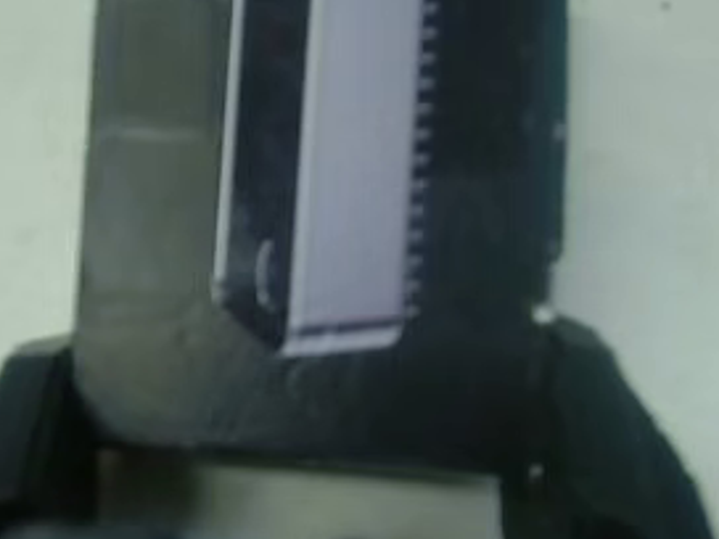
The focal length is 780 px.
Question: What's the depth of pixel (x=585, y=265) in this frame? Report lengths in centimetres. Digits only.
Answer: 14.9

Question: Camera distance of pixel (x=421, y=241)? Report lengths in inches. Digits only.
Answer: 4.1

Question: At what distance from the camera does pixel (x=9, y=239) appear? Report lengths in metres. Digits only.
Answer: 0.137

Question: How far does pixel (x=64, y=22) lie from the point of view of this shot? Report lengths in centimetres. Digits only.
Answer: 17.6

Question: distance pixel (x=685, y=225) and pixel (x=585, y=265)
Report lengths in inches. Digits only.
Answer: 0.9

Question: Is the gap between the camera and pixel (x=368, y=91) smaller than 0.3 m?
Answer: Yes.

